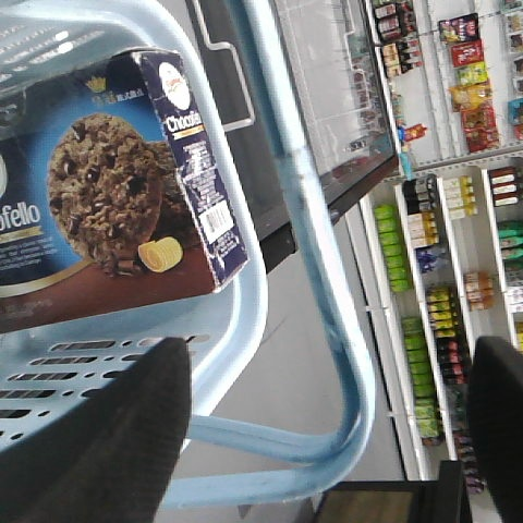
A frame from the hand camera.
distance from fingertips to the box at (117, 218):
0.20 m
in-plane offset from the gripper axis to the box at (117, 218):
left: 0.11 m, down: 0.02 m
